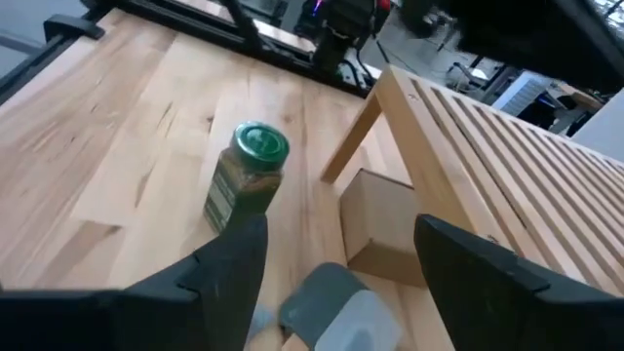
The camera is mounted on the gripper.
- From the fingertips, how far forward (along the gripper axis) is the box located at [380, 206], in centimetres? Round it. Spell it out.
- Twenty-one centimetres
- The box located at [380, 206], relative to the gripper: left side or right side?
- Right
